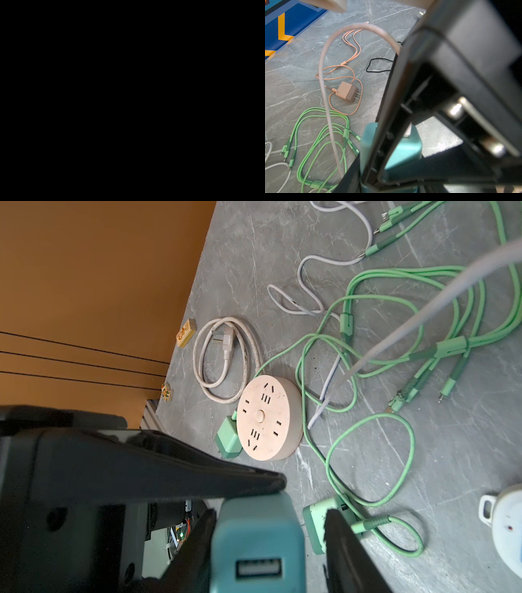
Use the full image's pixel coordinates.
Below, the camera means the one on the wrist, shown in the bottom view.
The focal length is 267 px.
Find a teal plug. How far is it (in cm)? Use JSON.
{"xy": [254, 523], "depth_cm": 7.4}
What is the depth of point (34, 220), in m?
0.471
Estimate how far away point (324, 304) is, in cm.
32.8
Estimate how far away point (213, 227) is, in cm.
57.4
